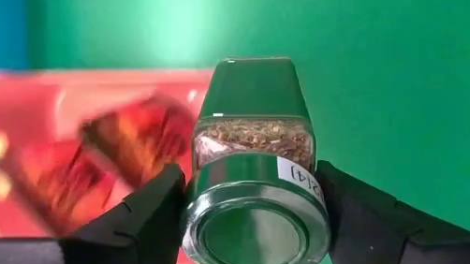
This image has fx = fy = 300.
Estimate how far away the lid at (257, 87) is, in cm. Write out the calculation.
Physical span: about 3.6 cm
Edges: (208, 88), (299, 87)
Apparent span = sqrt((299 - 208)^2 + (88 - 87)^2) = 91 px
Distance = focal length * physical span / apparent span = 300 * 3.6 / 91 = 11.9 cm
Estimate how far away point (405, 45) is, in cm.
24.8
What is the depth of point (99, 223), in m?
0.06
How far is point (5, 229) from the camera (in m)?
0.23
